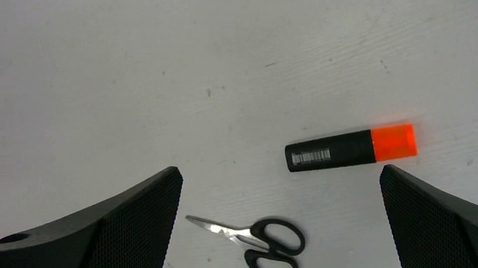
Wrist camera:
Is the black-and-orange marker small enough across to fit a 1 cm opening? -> no
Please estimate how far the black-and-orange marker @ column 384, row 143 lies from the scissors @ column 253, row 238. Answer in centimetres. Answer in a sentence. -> The estimated distance from the scissors @ column 253, row 238 to the black-and-orange marker @ column 384, row 143 is 14.7 cm.
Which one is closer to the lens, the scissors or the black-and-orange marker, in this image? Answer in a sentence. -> Measured from the camera, the closer of the scissors and the black-and-orange marker is the black-and-orange marker.
